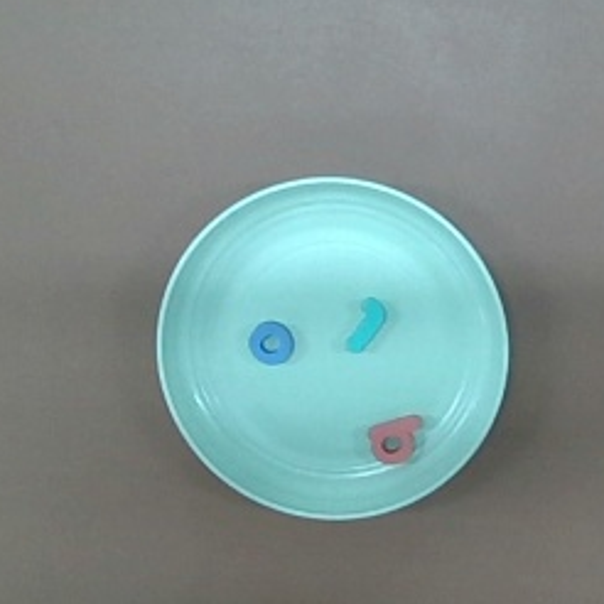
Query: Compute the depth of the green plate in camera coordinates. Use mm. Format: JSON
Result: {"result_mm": 564}
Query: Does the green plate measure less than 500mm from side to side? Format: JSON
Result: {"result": true}
